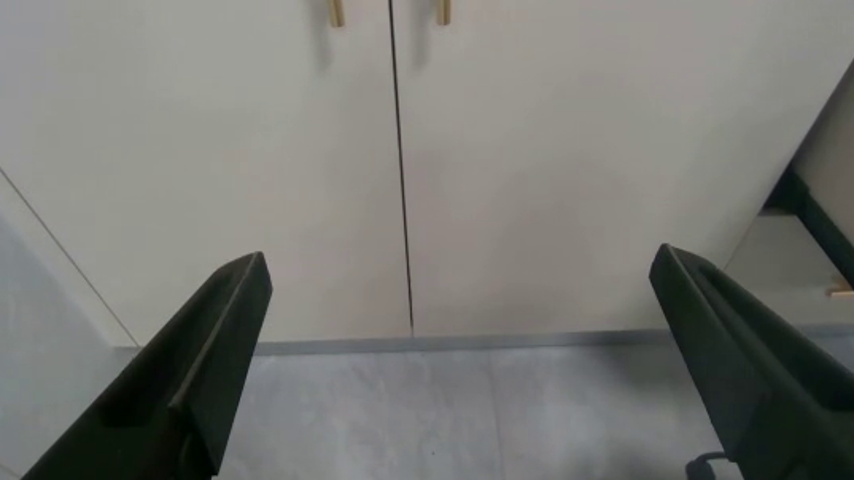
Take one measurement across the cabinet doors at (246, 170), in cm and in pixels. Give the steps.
Actual span ≈ 36.8 cm
Edge pixels: (3, 170), (398, 170)
Span in pixels = 398 − 3 = 395 px
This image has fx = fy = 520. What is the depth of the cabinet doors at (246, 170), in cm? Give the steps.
Distance from the camera = focal length × actual span ÷ span in pixels = 520 × 36.8 ÷ 395 = 48.4 cm
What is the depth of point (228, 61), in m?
0.417
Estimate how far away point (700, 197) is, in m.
0.564
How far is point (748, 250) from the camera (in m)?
0.632
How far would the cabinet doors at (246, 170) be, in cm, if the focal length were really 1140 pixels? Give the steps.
Distance from the camera = focal length × actual span ÷ span in pixels = 1140 × 36.8 ÷ 395 = 106.2 cm
